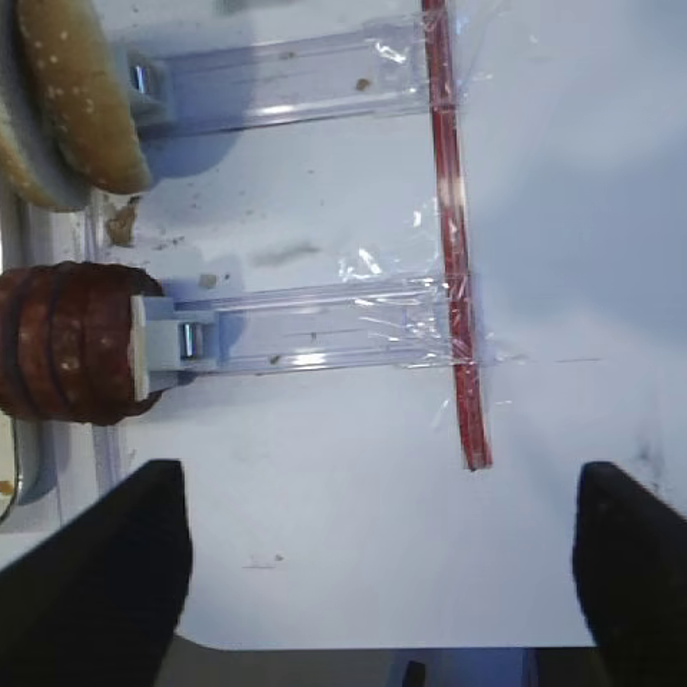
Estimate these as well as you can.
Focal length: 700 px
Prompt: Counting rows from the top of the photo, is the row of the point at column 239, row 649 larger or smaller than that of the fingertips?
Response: The row number is larger for the point at column 239, row 649.

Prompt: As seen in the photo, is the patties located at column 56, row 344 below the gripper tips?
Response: No.

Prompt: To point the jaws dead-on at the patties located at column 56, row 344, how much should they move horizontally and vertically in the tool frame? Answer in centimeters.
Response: Go 11.9 cm left and 2.9 cm down.

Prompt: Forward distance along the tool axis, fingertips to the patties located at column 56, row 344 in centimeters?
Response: Estimated 14.0 cm.

